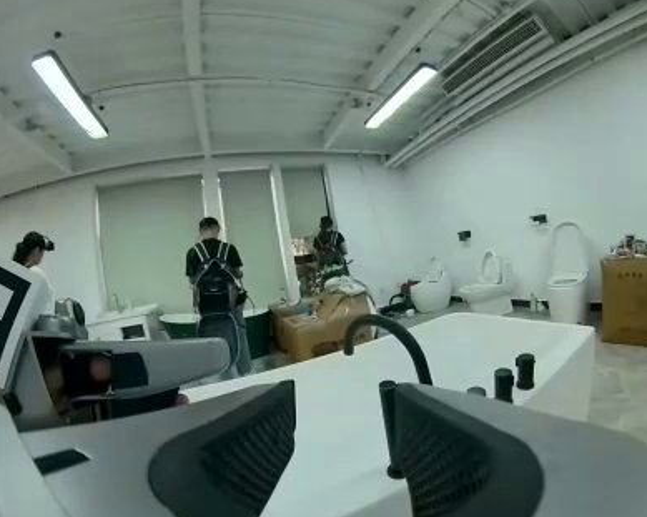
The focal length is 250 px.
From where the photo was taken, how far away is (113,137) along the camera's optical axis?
9.157 ft

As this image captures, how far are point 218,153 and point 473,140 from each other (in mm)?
3992

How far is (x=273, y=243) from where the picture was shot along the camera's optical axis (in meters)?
4.165

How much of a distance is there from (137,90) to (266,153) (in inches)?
89.69

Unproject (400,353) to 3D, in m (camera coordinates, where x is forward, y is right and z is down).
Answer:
(1.091, 0.348, 0.439)

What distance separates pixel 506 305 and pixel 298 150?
12.999 feet

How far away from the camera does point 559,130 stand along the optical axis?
210.5 centimetres

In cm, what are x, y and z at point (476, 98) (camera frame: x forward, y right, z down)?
(261.0, 197.0, -208.3)

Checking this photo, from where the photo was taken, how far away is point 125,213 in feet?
11.264

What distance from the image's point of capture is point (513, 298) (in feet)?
10.228

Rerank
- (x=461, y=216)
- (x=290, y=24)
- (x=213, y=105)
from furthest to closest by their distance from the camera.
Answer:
(x=461, y=216), (x=213, y=105), (x=290, y=24)

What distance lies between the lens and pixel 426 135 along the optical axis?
3.587m

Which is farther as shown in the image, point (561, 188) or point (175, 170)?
point (175, 170)

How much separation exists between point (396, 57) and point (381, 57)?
0.240 meters

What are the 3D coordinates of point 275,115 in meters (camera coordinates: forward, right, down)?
(3.332, -0.715, -2.063)

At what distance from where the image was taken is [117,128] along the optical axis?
2.648 meters

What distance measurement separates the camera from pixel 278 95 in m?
2.892

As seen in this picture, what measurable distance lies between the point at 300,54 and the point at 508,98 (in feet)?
9.039

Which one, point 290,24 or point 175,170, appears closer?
point 290,24

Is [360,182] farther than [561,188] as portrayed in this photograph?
Yes

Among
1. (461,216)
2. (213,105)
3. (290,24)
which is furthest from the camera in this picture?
(461,216)

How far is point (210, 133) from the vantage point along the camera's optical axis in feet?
11.311

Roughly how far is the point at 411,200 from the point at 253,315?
3.732 meters
